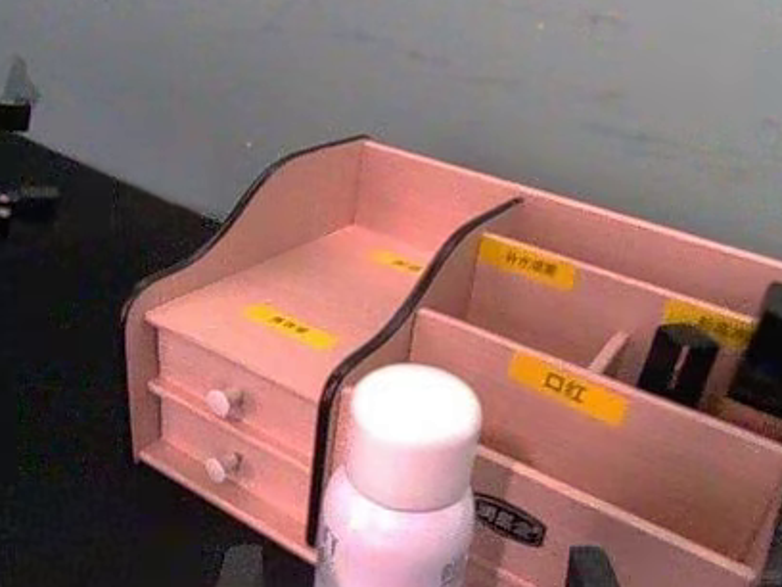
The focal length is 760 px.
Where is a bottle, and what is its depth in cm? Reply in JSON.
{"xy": [388, 541], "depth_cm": 19.9}
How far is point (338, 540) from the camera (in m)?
0.207
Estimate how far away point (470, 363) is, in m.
0.329
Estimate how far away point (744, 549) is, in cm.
28.9
